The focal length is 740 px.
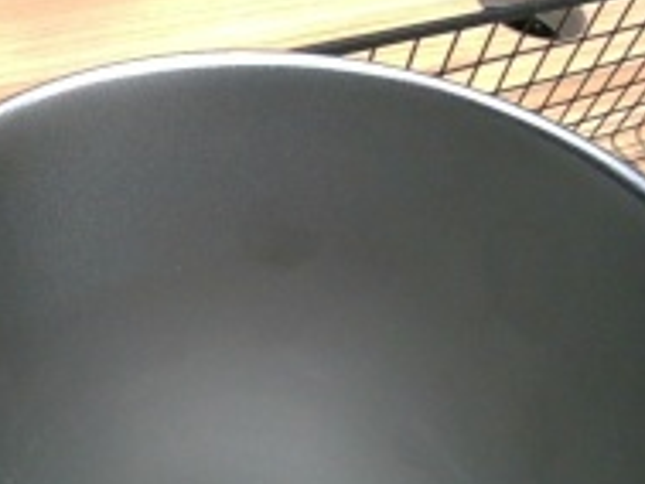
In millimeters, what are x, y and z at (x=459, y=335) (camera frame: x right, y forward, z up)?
(18, 106, -13)

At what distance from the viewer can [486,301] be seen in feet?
0.334

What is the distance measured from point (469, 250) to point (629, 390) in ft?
0.088

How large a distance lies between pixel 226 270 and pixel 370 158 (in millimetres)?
27

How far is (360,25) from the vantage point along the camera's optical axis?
12.33 inches

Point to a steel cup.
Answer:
(308, 369)

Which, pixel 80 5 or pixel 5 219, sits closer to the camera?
pixel 5 219

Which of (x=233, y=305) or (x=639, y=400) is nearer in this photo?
(x=639, y=400)

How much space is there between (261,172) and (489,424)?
1.81 inches

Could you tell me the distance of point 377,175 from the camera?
0.102 metres

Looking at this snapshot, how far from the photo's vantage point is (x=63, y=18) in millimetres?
273

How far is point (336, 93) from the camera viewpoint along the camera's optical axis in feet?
0.317

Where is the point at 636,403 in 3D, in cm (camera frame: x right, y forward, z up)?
(3.1, 8.1, -1.7)

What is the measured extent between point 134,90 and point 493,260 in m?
0.050

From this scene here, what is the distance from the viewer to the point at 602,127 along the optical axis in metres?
0.305

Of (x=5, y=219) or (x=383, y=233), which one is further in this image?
(x=383, y=233)

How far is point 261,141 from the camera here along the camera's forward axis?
3.93 inches

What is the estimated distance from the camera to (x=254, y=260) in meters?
0.110
